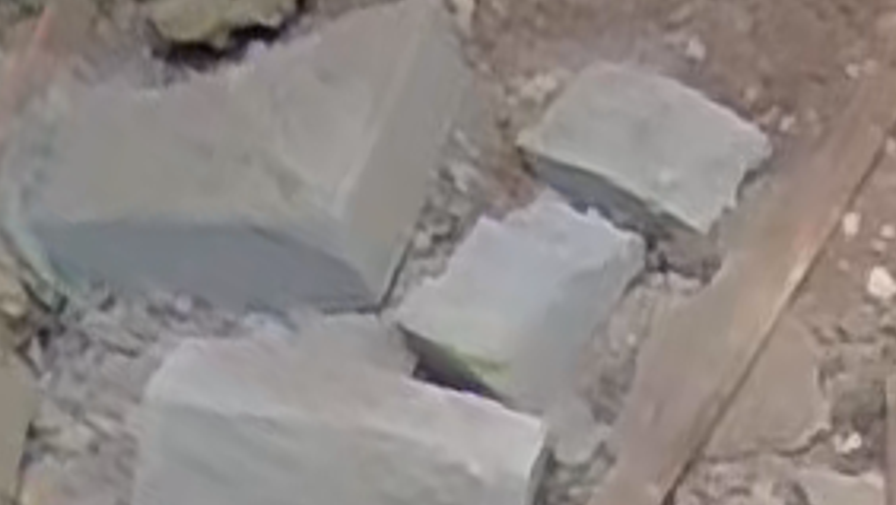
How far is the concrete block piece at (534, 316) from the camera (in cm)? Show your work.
Edges: (568, 203), (456, 379)
True size ~ 11.4 cm
Apparent size = sqrt((568 - 456)**2 + (379 - 203)**2) = 209 px
Focal length ~ 1950 px
Depth = focal length * true size / apparent size = 1950 * 11.4 / 209 = 106.4 cm
